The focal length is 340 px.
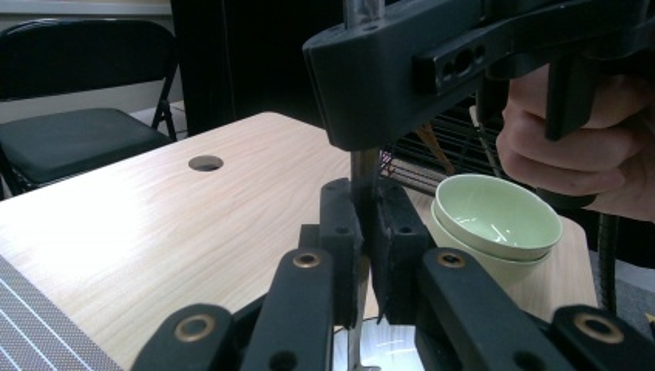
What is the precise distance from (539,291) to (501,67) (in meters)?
0.370

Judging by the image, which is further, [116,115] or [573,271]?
[116,115]

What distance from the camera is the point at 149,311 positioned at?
280mm

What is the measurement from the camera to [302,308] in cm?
5.7

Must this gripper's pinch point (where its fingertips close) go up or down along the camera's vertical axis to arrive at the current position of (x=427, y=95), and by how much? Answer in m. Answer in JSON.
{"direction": "up", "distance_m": 0.028}

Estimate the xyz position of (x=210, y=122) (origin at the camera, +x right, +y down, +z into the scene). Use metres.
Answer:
(-0.561, -0.298, 1.597)

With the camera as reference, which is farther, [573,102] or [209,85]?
[209,85]

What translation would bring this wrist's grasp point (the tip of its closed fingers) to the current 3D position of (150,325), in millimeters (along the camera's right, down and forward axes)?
(-154, 106, 156)

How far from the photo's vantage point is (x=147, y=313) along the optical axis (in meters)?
0.278

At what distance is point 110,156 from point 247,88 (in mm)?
753

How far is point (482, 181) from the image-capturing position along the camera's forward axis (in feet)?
1.264

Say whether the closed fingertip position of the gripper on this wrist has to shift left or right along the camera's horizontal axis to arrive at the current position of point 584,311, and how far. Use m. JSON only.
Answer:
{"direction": "right", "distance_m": 0.033}

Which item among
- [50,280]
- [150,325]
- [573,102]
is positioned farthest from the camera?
[50,280]

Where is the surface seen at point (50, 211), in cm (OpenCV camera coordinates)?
(-30.5, 2.8, 36.4)

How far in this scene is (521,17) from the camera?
7.6 centimetres

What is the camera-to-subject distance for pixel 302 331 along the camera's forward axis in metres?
0.052

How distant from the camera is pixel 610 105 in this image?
0.123 meters

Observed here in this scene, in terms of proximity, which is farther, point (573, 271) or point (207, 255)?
point (573, 271)

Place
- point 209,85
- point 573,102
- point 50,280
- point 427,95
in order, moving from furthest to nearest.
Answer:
point 209,85
point 50,280
point 573,102
point 427,95

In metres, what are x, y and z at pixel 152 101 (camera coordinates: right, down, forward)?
(-0.885, -0.422, 1.673)

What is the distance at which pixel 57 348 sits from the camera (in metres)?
0.244

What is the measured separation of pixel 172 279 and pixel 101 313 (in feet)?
0.193

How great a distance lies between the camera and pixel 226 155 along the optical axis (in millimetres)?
525

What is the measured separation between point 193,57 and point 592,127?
1.496 m

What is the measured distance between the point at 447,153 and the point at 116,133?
0.982 meters

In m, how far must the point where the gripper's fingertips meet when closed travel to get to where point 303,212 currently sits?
0.317

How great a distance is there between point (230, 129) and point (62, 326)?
41.0 cm
